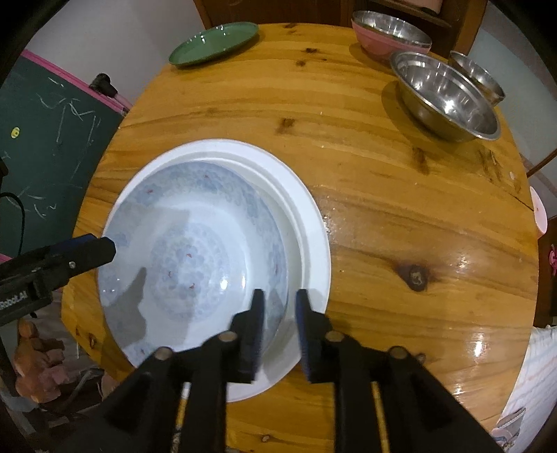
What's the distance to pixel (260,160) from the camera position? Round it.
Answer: Depth: 16cm.
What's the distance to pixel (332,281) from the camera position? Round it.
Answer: Depth: 15cm.
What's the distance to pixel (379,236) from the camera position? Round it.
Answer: Depth: 16cm.
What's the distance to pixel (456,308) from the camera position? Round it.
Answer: Depth: 13cm.
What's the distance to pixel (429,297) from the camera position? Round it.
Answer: Depth: 14cm.
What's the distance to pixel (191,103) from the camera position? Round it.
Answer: Depth: 22cm.
